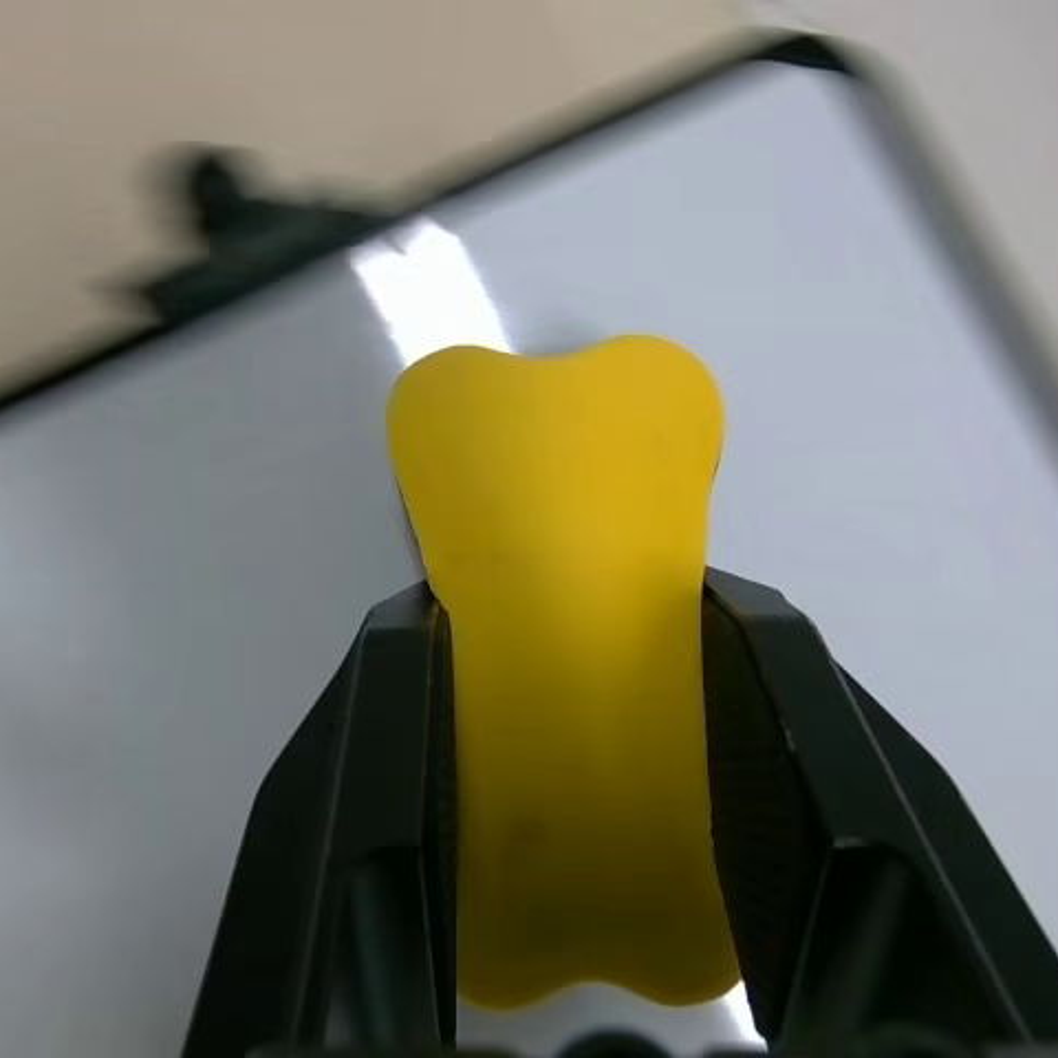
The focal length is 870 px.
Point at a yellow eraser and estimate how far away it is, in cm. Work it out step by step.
Position in the image: (558, 488)
Endpoints: (553, 358), (571, 986)
Size in the image = √((571 - 553)² + (986 - 358)²) = 628 px
Real size ≈ 6.4 cm
Depth = focal length · real size / size in the image = 870 · 6.4 / 628 = 8.9 cm
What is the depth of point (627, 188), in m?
0.115
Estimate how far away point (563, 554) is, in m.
0.090
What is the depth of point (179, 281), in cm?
11.2
